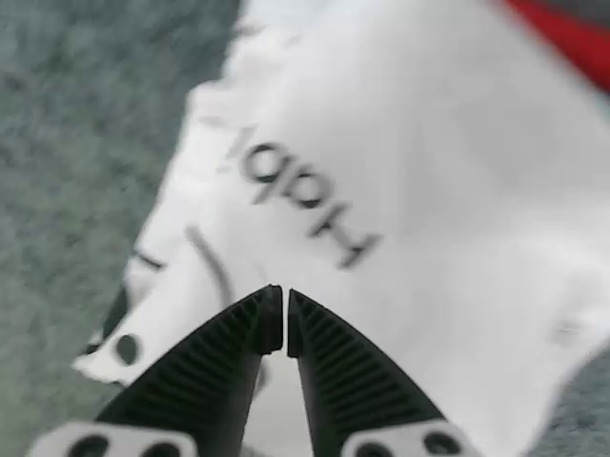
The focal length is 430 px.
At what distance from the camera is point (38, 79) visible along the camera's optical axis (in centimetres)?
19.5

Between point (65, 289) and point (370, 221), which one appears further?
point (65, 289)

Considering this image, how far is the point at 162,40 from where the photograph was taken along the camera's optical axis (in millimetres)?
191

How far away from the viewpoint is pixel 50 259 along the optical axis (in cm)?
22.4

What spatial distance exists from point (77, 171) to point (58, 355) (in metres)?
0.110

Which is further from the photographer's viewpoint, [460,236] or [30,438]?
[30,438]

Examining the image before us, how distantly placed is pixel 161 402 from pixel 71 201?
166mm

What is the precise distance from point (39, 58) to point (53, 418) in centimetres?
20.6

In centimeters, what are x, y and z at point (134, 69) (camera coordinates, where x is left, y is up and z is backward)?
(8.1, 7.2, -19.5)

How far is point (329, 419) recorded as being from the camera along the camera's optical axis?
0.083 m

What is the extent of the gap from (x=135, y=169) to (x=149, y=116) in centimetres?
2.7

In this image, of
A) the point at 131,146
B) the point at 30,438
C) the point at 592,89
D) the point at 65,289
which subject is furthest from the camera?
the point at 30,438

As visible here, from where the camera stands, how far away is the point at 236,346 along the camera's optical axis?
0.104 m

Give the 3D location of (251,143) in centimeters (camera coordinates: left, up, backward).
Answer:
(2.9, 4.0, -20.0)

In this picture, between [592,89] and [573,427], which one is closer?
[592,89]

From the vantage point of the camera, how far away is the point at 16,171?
0.683 feet

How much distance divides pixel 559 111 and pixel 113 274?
0.228m

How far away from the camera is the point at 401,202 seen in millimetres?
202

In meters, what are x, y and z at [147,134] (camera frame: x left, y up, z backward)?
(0.079, 0.045, -0.204)

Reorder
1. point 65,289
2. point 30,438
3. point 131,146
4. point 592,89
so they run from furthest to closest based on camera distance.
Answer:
point 30,438, point 65,289, point 131,146, point 592,89

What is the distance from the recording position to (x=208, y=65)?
0.195 m

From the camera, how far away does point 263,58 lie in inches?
7.65

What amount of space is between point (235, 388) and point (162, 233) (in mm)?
141
